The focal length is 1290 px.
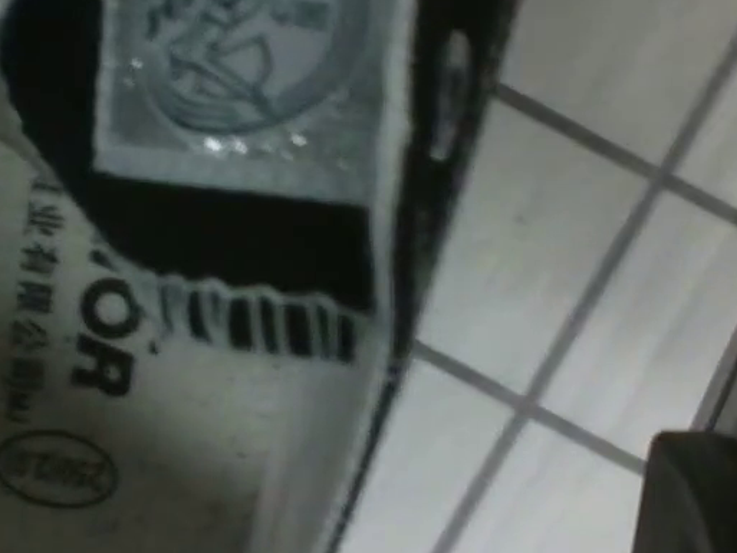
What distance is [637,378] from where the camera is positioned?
20.4 cm

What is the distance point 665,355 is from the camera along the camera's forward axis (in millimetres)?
203

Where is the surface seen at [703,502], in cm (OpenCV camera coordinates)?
(2.6, 1.7, 10.5)

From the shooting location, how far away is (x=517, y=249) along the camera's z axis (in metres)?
0.198

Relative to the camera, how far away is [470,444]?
204 mm

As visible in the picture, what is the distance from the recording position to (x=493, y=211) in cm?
19.6

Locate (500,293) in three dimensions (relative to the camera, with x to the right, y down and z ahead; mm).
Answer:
(20, 3, 199)

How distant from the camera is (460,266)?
0.198 metres

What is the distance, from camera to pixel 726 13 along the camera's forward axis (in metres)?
0.193

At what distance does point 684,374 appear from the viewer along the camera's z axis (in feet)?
0.669

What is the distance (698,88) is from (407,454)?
0.070m

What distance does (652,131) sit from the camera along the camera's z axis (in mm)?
196

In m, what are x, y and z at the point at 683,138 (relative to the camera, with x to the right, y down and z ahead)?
(0.046, -0.021, 0.196)
